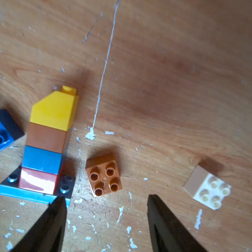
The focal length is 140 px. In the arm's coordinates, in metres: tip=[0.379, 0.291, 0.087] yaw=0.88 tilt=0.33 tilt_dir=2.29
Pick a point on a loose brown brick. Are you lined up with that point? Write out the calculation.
Loose brown brick: at (103, 174)
Going straight down, the gripper lands at: (104, 170)
Offset right in the image: about -0.001 m
Offset up in the image: about -0.006 m
Image right, in the arm's axes = (cos(yaw), sin(yaw)) = (cos(0.88), sin(0.88)) = (0.637, 0.771)
Image up, in the arm's axes = (-sin(yaw), cos(yaw)) = (-0.771, 0.637)
Move = offset right * image right + offset up * image up = -0.001 * (0.637, 0.771) + (-0.006) * (-0.771, 0.637) = (0.004, -0.005) m
Target = tip + move = (0.379, 0.291) + (0.004, -0.005) = (0.383, 0.286) m
Distance to move = sqrt(0.004^2 + (-0.005)^2) = 0.006 m
Lined up (within 0.02 m)? 0.006 < 0.02, so yes
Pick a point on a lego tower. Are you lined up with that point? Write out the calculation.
Lego tower: at (46, 143)
Going straight down, the gripper lands at: (104, 170)
Offset right in the image: about -0.052 m
Offset up in the image: about 0.028 m
Image right, in the arm's axes = (cos(yaw), sin(yaw)) = (cos(0.88), sin(0.88)) = (0.637, 0.771)
Image up, in the arm's axes = (-sin(yaw), cos(yaw)) = (-0.771, 0.637)
Move = offset right * image right + offset up * image up = -0.052 * (0.637, 0.771) + 0.028 * (-0.771, 0.637) = (-0.055, -0.022) m
Target = tip + move = (0.379, 0.291) + (-0.055, -0.022) = (0.324, 0.269) m
Distance to move = sqrt((-0.055)^2 + (-0.022)^2) = 0.059 m
Lined up (within 0.02 m)? 0.059 >= 0.02, so no
